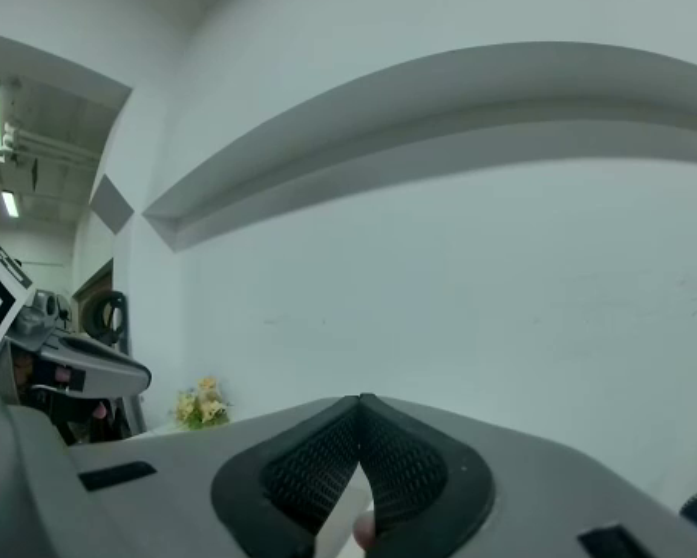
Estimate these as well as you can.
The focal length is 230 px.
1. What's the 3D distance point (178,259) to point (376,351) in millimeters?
885 mm
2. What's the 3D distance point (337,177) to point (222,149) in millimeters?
294 mm
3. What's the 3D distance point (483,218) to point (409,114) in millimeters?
272 mm
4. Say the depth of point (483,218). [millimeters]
385 mm
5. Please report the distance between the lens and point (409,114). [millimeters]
427 mm
